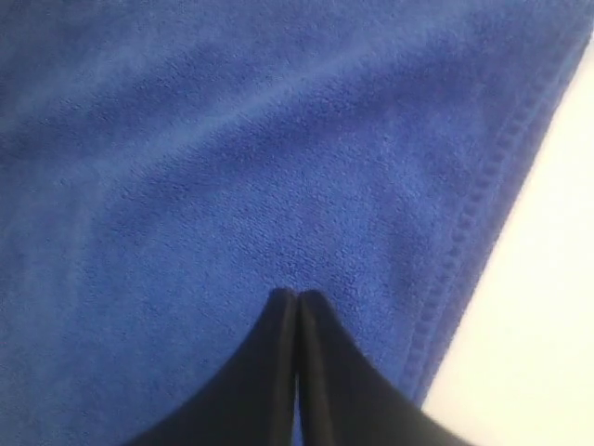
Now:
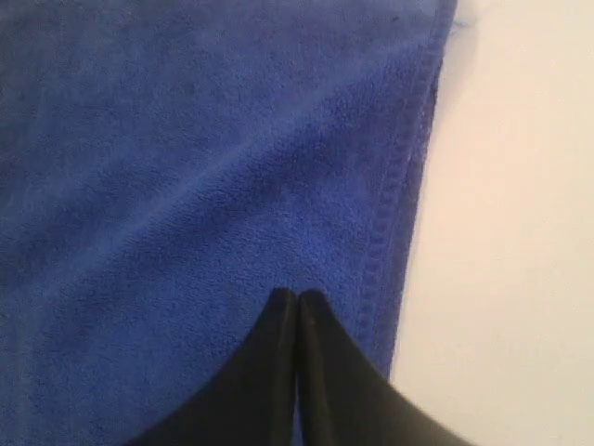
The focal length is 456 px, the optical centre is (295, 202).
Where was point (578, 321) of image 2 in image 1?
out of view
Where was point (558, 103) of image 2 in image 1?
out of view
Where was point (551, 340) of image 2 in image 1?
out of view
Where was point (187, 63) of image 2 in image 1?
out of view
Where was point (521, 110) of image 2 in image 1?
out of view
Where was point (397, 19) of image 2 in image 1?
out of view
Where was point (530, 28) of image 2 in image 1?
out of view
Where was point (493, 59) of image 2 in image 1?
out of view
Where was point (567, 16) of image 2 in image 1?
out of view
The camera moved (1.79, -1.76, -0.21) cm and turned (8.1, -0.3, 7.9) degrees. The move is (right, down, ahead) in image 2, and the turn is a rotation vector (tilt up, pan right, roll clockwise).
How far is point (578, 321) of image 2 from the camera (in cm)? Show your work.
In image 1: out of view, so can't triangulate
Estimated depth ≈ 13.6 cm
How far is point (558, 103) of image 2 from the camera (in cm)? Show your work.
In image 1: out of view, so can't triangulate
Estimated depth ≈ 14.7 cm
